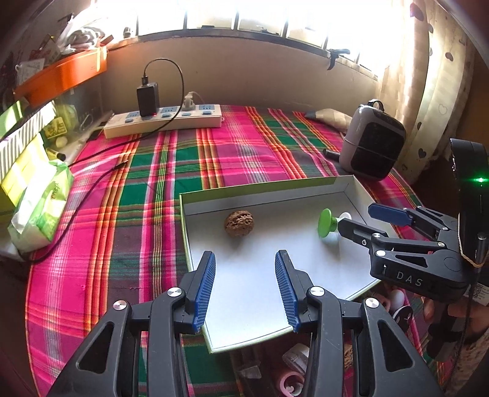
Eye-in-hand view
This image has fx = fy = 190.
Prompt: Hey, can you tell me if the brown walnut at (239, 223) is narrower than 0.7 inches? (yes/no)
Response: No

Prompt: Taking the black charger at (148, 100) as the fixed target, in which direction, right or left, must the grey heater at (371, 147) travel within the frame?
Response: Left

Prompt: Compared with the black charger at (148, 100), which side is the brown walnut at (239, 223) on in the image, left or right?
Response: Right

Prompt: Regarding the picture, is the brown walnut at (239, 223) down or up from the black charger at (148, 100)?
Response: Down

